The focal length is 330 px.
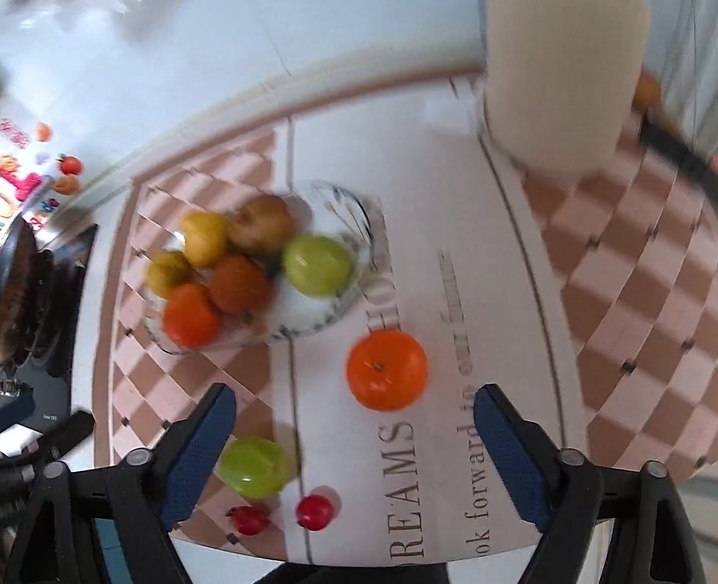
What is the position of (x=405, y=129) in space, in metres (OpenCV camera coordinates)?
(0.055, -0.191, 0.360)

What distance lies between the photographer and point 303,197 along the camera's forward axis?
332 mm

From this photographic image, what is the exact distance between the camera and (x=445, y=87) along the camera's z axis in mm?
371

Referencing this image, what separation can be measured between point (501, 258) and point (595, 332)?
4.31 inches

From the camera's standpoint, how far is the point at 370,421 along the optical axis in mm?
262

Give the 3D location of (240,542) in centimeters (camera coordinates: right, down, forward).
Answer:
(-11.5, 24.5, 24.6)

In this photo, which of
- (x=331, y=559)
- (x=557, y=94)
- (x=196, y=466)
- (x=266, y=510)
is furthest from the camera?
(x=266, y=510)

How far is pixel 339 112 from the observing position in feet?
1.31

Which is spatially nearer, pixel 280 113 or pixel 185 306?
pixel 185 306

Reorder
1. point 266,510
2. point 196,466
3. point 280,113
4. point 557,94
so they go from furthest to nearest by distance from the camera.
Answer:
point 280,113, point 266,510, point 557,94, point 196,466

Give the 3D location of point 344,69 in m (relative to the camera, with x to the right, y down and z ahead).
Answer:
(-0.019, -0.302, 0.384)

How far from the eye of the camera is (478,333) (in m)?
0.27

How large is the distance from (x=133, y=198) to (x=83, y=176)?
151mm

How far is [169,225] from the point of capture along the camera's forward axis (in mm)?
413

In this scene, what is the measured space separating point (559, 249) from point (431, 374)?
0.17 meters

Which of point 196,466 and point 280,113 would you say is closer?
point 196,466

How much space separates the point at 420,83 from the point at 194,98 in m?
0.33

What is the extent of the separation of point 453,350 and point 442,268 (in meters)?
0.07

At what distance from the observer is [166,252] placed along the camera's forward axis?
31.2 cm

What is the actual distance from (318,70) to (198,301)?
1.118 feet

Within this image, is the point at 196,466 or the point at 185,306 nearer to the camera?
the point at 196,466

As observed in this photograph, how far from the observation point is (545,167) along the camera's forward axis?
283mm

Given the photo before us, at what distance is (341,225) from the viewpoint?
0.32m
